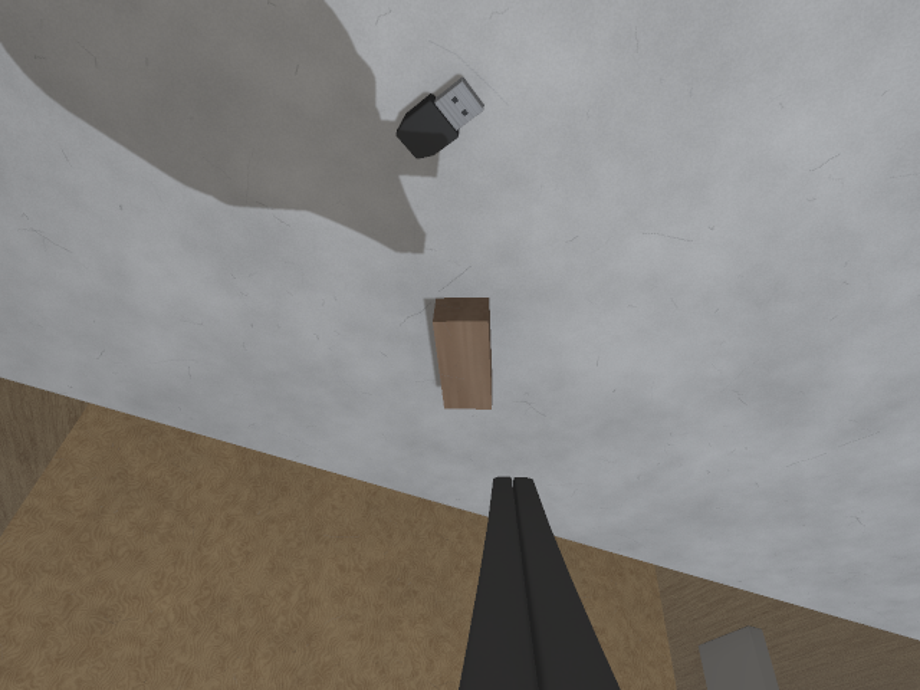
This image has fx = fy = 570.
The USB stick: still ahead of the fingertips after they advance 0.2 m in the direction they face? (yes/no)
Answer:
no
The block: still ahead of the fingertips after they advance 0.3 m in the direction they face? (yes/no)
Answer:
no
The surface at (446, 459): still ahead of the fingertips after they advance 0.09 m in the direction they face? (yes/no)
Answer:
yes
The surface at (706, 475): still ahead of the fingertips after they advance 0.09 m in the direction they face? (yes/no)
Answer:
yes
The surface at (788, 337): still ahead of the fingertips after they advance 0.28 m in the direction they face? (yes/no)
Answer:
no
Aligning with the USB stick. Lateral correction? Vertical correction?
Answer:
left by 0.021 m, up by 0.086 m
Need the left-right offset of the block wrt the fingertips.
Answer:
left by 0.013 m
